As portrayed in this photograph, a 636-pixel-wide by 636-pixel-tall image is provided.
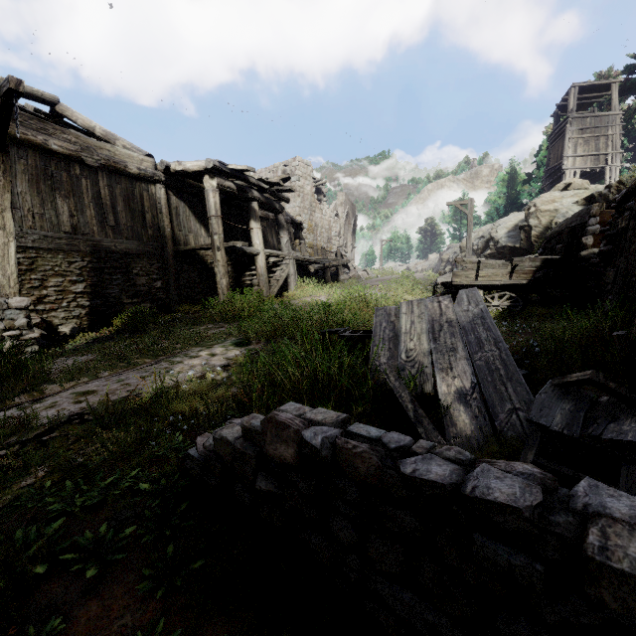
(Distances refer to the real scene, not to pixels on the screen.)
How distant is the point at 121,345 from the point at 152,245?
544 cm

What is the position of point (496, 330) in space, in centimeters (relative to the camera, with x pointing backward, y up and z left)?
(-352, -14, -197)

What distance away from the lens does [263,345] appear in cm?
538

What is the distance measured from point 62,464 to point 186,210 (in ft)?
36.9

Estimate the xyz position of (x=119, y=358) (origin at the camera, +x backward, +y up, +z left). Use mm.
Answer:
(-5387, -682, 3358)

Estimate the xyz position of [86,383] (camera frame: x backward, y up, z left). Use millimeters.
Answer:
(-4352, -891, 3162)

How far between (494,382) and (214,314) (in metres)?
7.02

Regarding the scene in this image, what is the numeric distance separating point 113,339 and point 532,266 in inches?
412

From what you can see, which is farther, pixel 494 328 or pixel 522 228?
pixel 522 228

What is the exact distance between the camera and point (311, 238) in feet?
93.1

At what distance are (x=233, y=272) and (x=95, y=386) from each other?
34.4 ft

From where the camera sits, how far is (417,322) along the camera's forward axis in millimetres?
4156

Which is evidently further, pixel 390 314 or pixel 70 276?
pixel 70 276

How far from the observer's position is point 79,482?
2.34 meters

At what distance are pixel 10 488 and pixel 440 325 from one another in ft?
14.0

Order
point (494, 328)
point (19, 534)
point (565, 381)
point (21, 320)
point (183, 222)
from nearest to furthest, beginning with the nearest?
point (19, 534) → point (565, 381) → point (494, 328) → point (21, 320) → point (183, 222)

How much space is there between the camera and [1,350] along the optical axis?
4.57 meters

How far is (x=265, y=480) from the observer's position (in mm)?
1733

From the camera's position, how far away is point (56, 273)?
7980mm

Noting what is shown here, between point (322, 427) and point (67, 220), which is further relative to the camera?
point (67, 220)

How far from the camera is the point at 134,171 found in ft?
33.1

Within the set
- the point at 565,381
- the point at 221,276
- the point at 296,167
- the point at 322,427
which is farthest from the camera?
the point at 296,167

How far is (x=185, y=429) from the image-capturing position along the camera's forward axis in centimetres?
315
